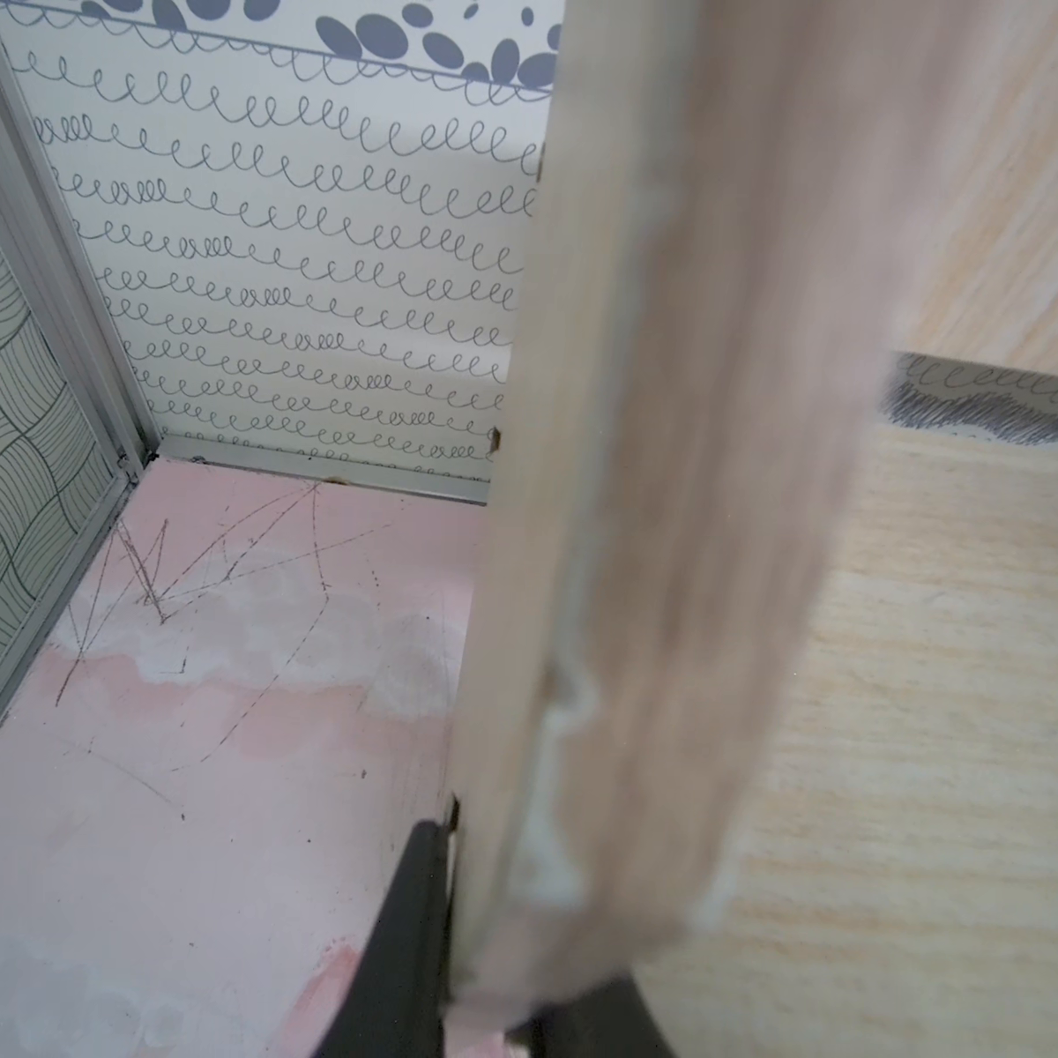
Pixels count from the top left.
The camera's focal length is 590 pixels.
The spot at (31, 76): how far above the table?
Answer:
Around 23.1 cm.
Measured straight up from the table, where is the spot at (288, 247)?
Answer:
Around 15.7 cm.
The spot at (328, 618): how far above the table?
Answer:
Around 0.0 cm.
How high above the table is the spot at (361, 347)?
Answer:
Around 9.4 cm.
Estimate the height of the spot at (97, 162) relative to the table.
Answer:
Around 19.2 cm.
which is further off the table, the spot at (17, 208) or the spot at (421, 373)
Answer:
The spot at (17, 208).
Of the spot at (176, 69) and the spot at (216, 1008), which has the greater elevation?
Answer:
The spot at (176, 69).
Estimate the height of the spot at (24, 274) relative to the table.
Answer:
Around 13.3 cm.
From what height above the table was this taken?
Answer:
Around 35.7 cm.
